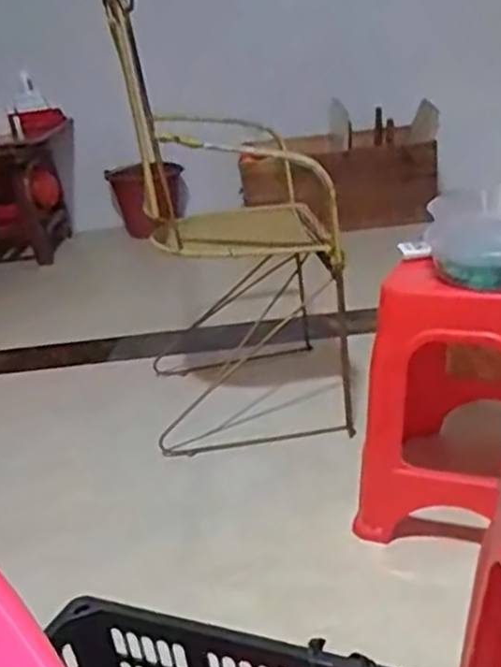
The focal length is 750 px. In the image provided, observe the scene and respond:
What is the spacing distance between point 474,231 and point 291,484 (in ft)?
2.00

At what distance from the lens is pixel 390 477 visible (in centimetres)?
130.3

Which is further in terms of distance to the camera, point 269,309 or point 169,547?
point 269,309

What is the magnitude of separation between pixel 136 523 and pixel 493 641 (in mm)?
736

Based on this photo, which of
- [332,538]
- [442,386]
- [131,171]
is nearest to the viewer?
[332,538]

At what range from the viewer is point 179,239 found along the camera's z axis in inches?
62.58

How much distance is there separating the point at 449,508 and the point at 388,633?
0.24m

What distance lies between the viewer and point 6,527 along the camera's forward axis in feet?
4.57

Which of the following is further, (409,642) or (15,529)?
(15,529)

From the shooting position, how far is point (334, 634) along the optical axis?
1133 mm

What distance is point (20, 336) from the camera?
7.412ft

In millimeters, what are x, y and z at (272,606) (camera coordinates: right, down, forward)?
(35, 455, 1202)

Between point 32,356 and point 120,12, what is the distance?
1.04m

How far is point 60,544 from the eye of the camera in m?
1.36

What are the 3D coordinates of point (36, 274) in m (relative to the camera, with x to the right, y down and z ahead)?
(-0.760, -0.200, 2.796)

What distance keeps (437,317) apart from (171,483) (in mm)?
698

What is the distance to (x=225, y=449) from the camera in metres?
1.64

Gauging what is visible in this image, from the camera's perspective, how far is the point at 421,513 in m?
1.25

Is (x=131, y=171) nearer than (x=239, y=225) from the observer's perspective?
No

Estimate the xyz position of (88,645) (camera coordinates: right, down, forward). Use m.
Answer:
(-0.197, 0.377, 0.879)

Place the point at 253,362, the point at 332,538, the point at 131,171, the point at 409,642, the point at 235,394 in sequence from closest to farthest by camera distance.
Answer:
the point at 409,642 → the point at 332,538 → the point at 235,394 → the point at 253,362 → the point at 131,171

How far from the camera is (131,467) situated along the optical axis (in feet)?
5.26

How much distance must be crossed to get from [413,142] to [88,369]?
1410 mm
